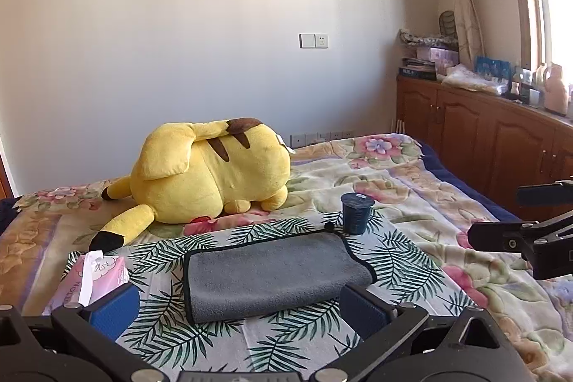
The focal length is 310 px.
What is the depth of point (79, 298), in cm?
35.9
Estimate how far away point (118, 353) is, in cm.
6.8
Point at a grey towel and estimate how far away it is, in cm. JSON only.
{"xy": [272, 276], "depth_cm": 48.0}
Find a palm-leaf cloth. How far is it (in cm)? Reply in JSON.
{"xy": [398, 267], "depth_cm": 48.1}
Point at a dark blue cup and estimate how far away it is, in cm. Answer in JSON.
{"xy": [357, 213], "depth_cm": 55.7}
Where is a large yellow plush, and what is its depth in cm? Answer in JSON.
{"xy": [210, 175], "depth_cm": 68.7}
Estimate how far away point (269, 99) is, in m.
1.623
